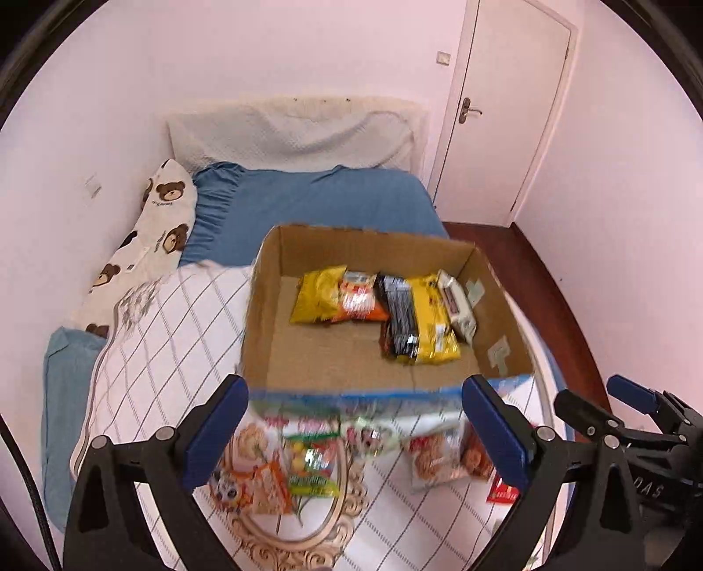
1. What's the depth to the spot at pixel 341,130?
1230mm
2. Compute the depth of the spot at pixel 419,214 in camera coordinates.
1114mm
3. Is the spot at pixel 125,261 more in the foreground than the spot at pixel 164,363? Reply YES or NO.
NO
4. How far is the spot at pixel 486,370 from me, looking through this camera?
323mm
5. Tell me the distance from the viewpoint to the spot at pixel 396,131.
1252mm
